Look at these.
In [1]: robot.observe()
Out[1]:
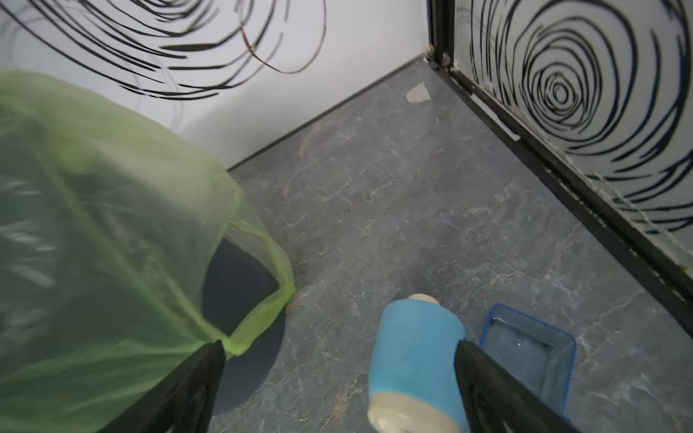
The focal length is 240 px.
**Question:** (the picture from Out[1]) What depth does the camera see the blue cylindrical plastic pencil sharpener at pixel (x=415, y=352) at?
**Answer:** 13.9 centimetres

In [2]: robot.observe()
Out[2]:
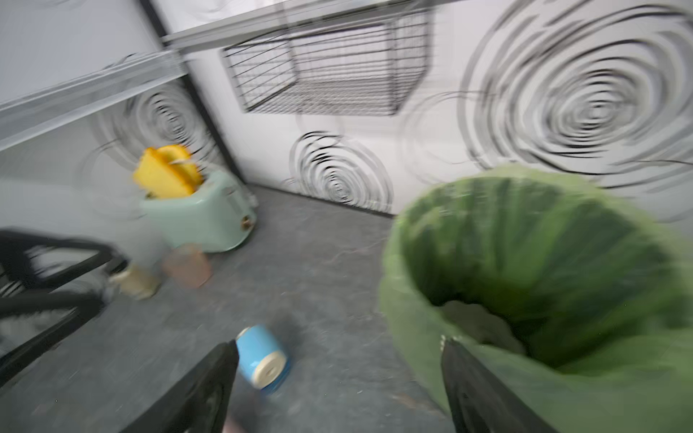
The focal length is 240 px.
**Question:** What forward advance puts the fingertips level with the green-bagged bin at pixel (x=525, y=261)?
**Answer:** 17.1 centimetres

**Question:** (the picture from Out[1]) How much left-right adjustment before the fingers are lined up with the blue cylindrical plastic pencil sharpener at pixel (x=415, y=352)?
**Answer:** 4.3 centimetres right

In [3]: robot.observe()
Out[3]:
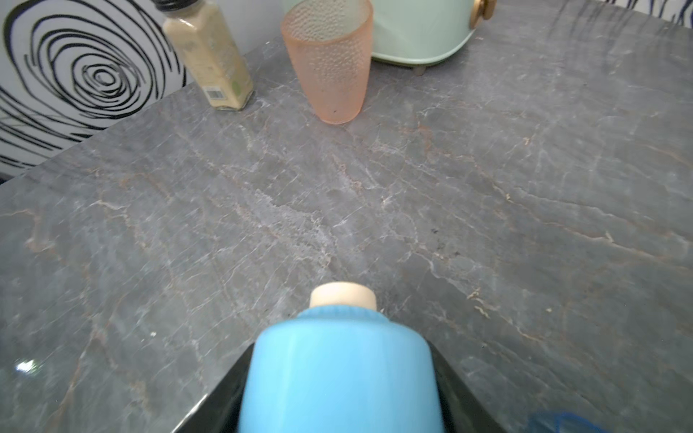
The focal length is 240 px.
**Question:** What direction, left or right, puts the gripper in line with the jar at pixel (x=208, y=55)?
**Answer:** Left

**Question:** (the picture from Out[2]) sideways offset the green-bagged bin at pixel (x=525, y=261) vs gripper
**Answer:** 21.6 centimetres right

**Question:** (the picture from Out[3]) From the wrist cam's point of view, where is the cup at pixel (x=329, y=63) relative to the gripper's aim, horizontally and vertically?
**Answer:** 0.9 centimetres left and 10.2 centimetres up

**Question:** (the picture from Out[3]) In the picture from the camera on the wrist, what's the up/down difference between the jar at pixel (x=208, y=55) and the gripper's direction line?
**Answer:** 11.1 centimetres up

